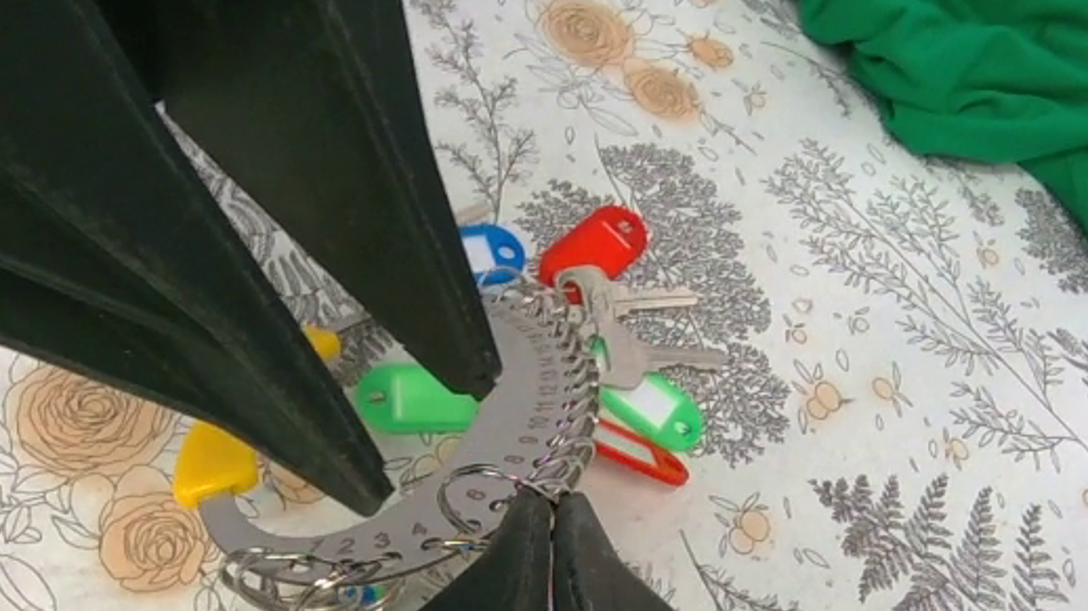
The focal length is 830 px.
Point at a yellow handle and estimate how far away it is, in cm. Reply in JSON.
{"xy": [217, 465], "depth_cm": 17.9}
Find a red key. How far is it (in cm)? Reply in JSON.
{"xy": [608, 238], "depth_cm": 28.3}
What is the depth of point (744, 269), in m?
0.299
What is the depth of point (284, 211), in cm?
14.0
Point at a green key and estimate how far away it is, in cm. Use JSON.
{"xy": [398, 395], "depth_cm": 22.7}
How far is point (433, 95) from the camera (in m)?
0.297
